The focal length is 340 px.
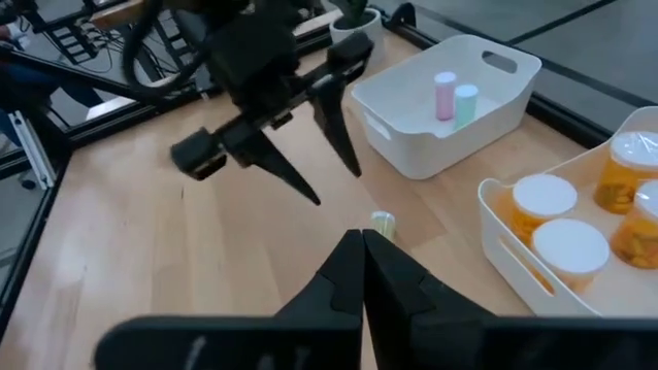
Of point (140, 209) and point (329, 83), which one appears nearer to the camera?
point (329, 83)

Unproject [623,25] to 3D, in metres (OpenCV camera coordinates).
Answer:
(1.660, -0.900, 1.872)

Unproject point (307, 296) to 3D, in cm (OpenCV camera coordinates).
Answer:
(-0.4, 2.1, 6.3)

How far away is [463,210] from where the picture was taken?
1.192ft

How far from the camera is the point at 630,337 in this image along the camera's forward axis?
0.114 feet

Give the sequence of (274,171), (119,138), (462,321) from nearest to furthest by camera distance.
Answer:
(462,321)
(274,171)
(119,138)

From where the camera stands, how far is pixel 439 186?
0.394 m

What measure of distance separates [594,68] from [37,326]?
7.440 feet

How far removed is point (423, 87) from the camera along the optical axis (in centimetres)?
49.3

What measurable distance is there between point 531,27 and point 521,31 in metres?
0.077

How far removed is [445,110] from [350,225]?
21.2 cm

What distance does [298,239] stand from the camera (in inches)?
15.30

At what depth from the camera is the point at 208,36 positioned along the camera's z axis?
24.0 centimetres

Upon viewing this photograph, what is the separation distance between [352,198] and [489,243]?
16.6 cm

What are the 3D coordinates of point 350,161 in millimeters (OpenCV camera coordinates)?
(17, -20, 276)

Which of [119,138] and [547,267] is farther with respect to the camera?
[119,138]

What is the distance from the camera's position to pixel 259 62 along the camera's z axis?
0.755 feet

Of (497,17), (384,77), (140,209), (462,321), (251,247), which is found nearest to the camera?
(462,321)

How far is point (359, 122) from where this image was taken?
0.513 m

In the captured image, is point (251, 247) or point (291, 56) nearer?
point (291, 56)

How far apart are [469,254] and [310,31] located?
23.68 inches

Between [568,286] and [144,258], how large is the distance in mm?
450

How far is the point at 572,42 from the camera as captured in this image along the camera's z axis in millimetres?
1879
